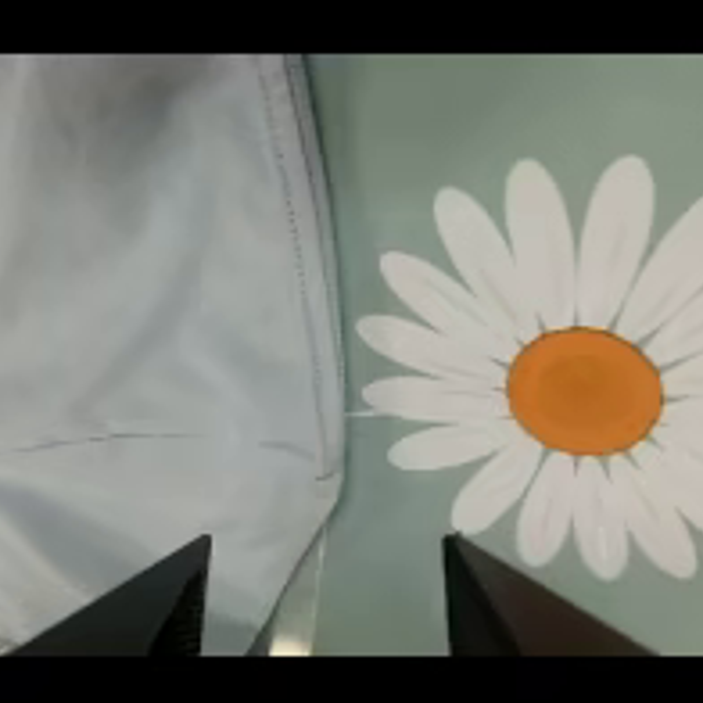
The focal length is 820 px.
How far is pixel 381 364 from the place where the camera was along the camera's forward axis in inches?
9.01

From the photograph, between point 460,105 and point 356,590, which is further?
point 356,590

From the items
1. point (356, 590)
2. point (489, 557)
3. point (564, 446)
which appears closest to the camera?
point (489, 557)

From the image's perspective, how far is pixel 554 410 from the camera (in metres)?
0.217

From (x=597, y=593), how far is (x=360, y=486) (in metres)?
0.078

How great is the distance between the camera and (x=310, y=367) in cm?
23.3

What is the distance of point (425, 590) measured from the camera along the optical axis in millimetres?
271

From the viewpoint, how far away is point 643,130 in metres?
0.178

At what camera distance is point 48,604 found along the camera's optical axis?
0.331 m

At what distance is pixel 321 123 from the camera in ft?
0.675

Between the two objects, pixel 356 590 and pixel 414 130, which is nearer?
pixel 414 130

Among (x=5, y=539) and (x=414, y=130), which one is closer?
(x=414, y=130)

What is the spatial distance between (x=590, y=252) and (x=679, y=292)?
23mm

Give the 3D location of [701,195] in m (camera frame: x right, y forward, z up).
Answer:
(0.074, 0.180, 0.033)

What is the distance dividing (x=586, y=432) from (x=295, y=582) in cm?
12.4

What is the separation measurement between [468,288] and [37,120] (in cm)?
13.1

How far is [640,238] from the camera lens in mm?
192

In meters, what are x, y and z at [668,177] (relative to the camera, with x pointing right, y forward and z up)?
(0.067, 0.180, 0.037)

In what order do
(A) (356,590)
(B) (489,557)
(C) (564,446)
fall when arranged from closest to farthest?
1. (B) (489,557)
2. (C) (564,446)
3. (A) (356,590)

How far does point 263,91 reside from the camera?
207 millimetres

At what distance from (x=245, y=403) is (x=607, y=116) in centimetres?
12.6

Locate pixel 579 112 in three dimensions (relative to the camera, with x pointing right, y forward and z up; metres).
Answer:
(0.049, 0.183, 0.051)

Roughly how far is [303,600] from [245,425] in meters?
0.083
